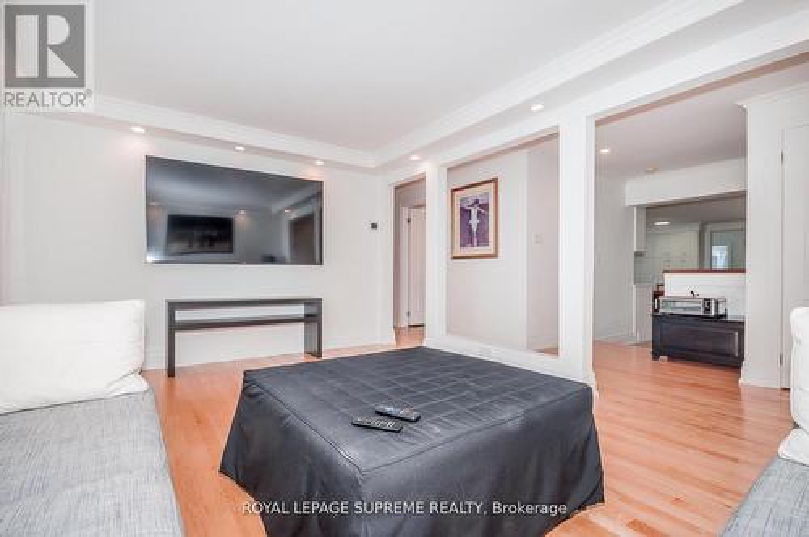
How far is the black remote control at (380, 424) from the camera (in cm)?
127.6
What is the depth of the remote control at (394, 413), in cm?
136.2
